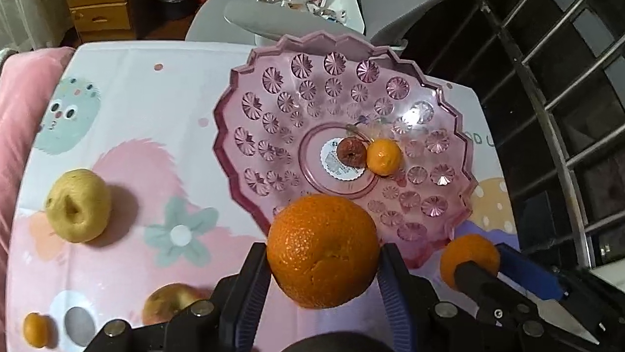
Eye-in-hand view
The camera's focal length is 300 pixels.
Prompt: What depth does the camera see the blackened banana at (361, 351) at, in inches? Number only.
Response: 9.4

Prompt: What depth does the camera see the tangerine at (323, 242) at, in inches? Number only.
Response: 3.7

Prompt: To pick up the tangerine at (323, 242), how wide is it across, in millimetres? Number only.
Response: 38

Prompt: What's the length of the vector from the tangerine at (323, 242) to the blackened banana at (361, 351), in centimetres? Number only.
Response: 20.3

